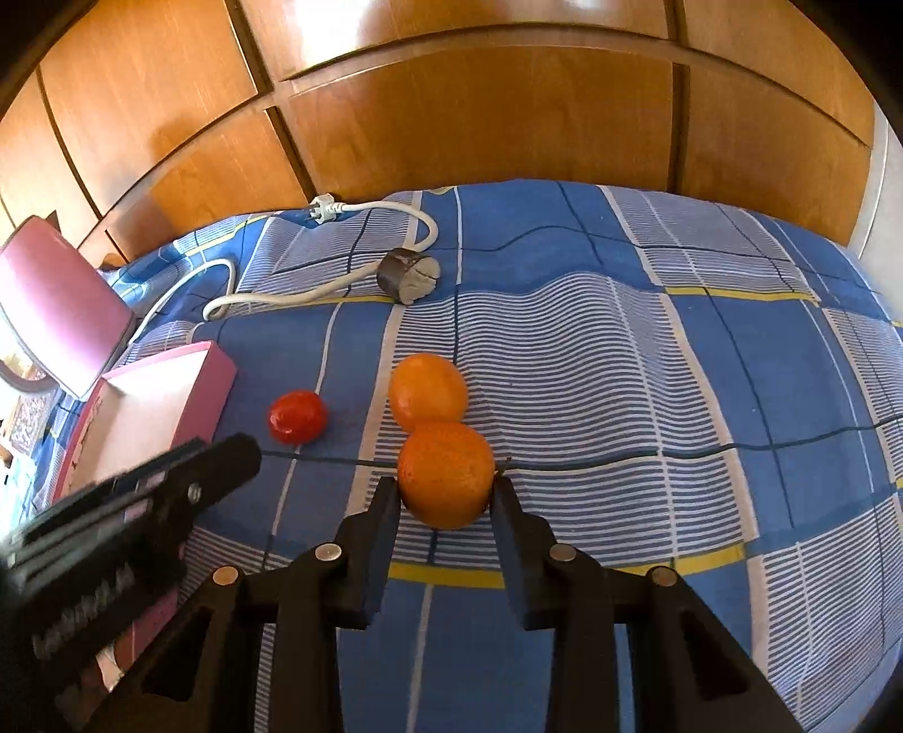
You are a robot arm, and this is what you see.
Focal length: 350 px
[request] Estimate the camera's range to the orange near <446, 464>. Round it.
[reply] That's 4 inches.
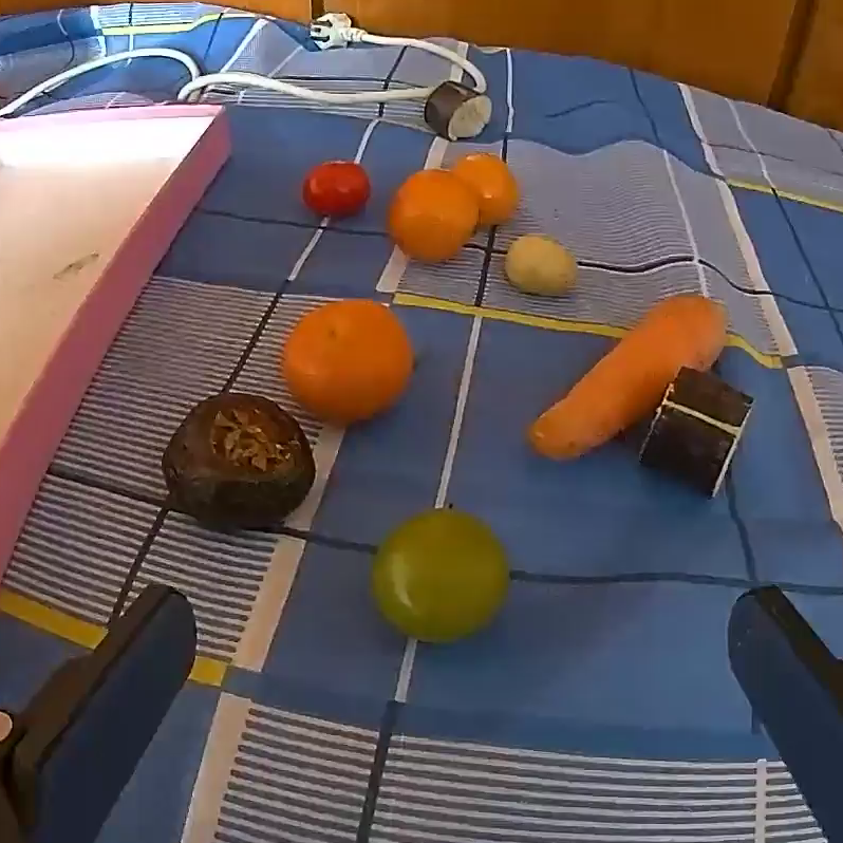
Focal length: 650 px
[request] Estimate the camera's range to the blue checked cloth. Round it.
[reply] That's 5 inches.
